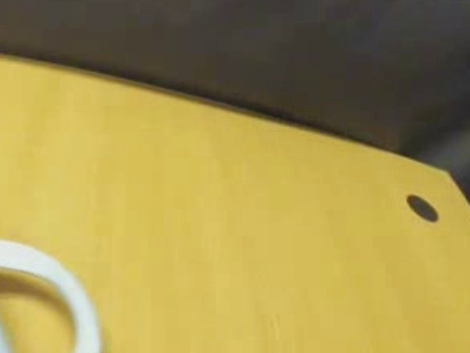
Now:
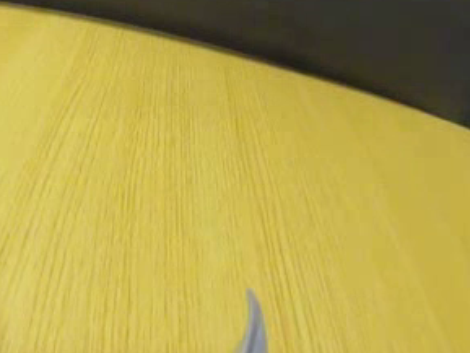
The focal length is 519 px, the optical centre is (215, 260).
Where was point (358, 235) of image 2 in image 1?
[310, 259]
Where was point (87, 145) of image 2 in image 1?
[128, 201]
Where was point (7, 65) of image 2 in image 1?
[53, 130]
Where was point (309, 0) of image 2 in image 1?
[279, 63]
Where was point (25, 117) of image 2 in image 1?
[80, 179]
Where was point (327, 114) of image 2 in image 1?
[290, 157]
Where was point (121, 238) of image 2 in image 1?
[163, 271]
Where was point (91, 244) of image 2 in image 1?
[146, 276]
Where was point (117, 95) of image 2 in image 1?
[139, 155]
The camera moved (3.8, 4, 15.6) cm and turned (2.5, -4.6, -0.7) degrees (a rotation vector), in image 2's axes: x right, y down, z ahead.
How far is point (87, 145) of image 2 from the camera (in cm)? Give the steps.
In image 1: (128, 201)
Lens distortion: too large to triangulate
Depth by eye ~ 30.1 cm
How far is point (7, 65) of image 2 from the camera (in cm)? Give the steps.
In image 1: (53, 130)
Lens distortion: too large to triangulate
Depth by eye ~ 34.5 cm
